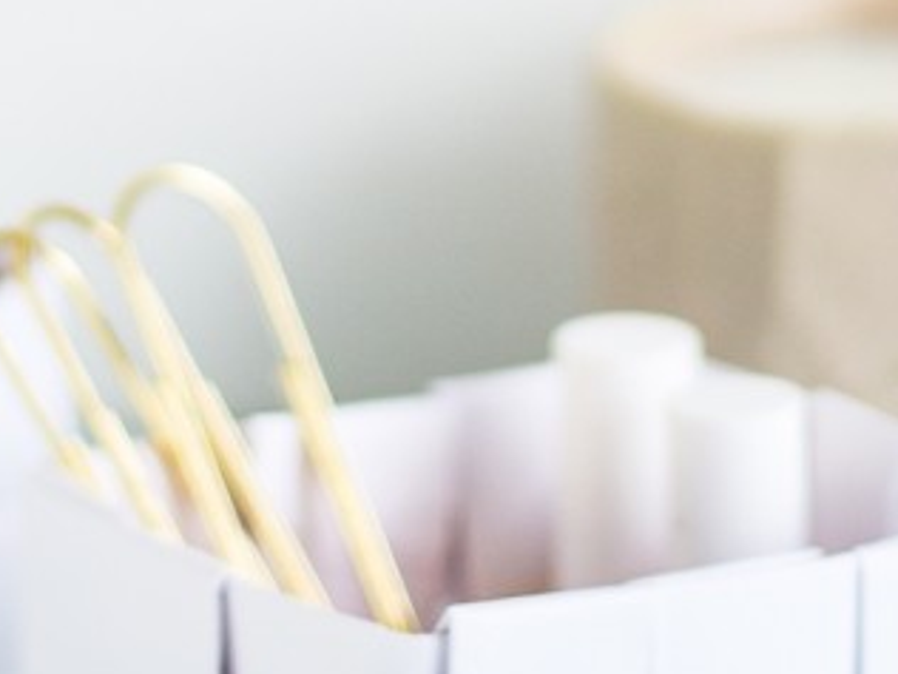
width across the white tube in basket at 618,439:
0.016 m.
the white tube in basket at 618,439 camera distance:
0.829 m.
the white tube in basket at 618,439 distance from the white candle wax at 890,78:
0.134 m.
the white candle wax at 890,78 z-depth:
0.945 m.
